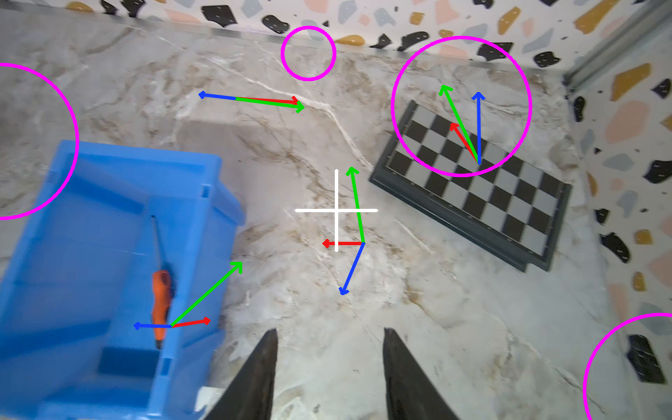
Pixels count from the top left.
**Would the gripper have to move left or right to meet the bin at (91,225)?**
Should be left.

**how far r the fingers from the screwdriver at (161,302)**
27.2cm from the fingertips.

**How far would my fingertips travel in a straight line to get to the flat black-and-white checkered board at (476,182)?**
It measures 30.7cm.

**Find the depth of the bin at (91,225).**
Approximately 24.9cm.

